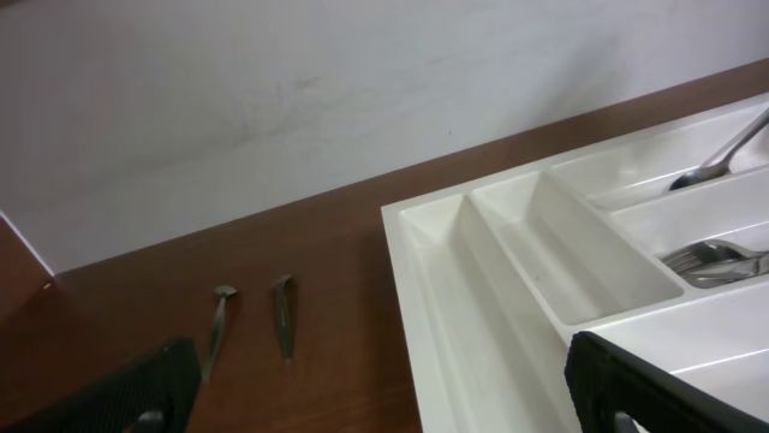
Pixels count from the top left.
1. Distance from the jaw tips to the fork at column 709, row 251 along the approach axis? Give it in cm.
18.6
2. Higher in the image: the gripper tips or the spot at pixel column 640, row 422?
the gripper tips
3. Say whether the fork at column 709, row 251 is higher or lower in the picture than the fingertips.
higher
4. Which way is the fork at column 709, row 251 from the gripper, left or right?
right
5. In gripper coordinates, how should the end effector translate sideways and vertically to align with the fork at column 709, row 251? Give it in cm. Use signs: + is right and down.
(25.0, 8.3)
